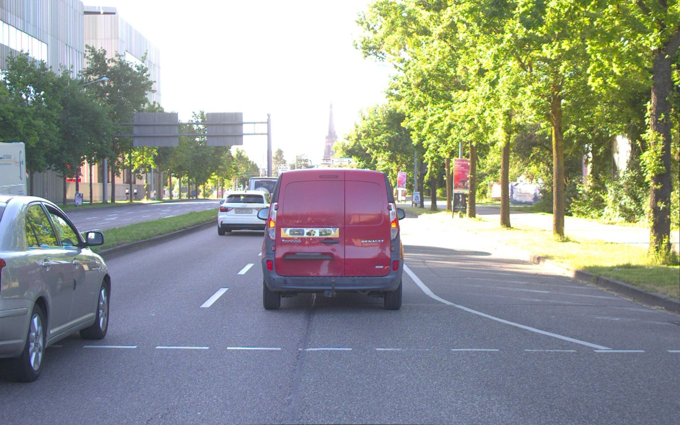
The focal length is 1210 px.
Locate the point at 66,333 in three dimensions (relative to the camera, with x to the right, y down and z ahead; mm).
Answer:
(-2309, 1054, 10318)

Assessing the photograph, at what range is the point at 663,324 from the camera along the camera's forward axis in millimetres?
14392

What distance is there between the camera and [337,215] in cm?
1430

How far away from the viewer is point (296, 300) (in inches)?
581

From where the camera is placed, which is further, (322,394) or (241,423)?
(322,394)

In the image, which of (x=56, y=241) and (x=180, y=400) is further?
(x=56, y=241)

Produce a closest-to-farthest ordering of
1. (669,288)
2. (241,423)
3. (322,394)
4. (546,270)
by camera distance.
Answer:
(241,423), (322,394), (669,288), (546,270)

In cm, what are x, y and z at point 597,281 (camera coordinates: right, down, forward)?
(449, 126, 2096)

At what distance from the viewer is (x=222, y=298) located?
677 inches

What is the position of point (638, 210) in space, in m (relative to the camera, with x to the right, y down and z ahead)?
(10.84, 0.07, 43.79)

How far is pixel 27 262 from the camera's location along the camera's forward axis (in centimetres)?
923

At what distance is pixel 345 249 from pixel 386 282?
0.62 meters

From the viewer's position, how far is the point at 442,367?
424 inches

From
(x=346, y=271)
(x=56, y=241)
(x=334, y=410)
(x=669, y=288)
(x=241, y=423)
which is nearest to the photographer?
(x=241, y=423)

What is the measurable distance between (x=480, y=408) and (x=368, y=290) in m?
5.47

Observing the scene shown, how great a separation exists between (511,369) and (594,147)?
47.1 metres

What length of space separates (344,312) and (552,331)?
114 inches

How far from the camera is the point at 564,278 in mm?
22022

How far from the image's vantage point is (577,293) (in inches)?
730

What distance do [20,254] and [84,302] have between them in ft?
3.60

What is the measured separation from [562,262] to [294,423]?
1730 centimetres

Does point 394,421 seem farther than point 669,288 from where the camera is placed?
No

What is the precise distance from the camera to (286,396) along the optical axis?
363 inches
